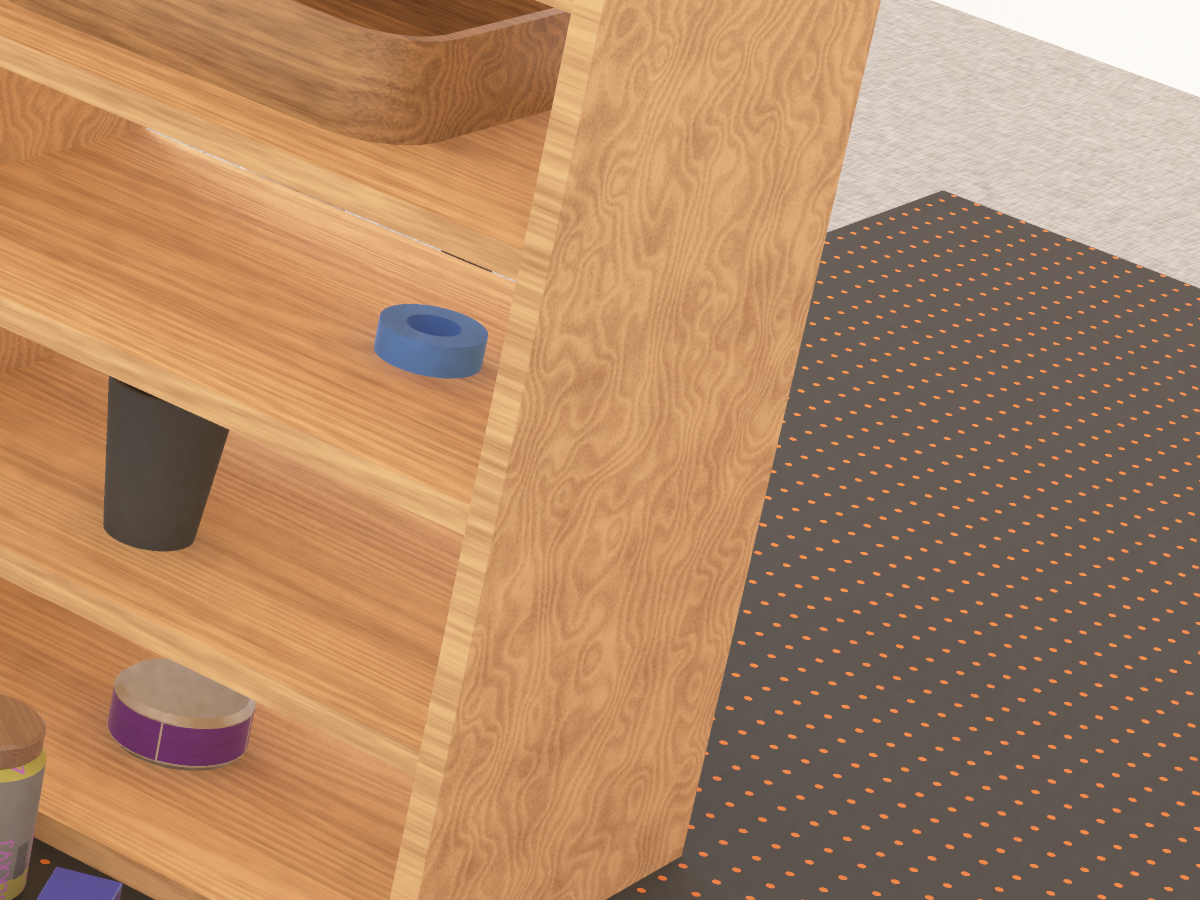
> Say how far the cup at <156, 469> is from the can at <178, 717>.
(A) 0.12m (B) 0.17m (C) 0.24m (D) 0.08m
B
> Range to pixel <198, 767>?
(A) 1.56m (B) 2.51m
B
> Please compare the cup at <156, 469> and pixel <817, 684> and say which is nearer to the camera.
(A) the cup at <156, 469> (B) pixel <817, 684>
A
> Please give distance of pixel <450, 109> from pixel <817, 684>.
(A) 0.35m (B) 0.68m
B
> Could you check which is nearer to the camera, pixel <1000, 794> or pixel <450, 109>?
(A) pixel <450, 109> (B) pixel <1000, 794>
A
> Estimate depth: the can at <178, 717>.
(A) 2.50m (B) 4.88m
A
> What's the distance from my viewpoint to pixel <334, 667>?
(A) 3.52m (B) 5.28m (C) 7.92m (D) 2.34m
D
> Estimate how far pixel <1000, 794> lies from pixel <334, 667> in the physical scene.
(A) 1.16m (B) 1.65m (C) 0.82m (D) 0.58m
D
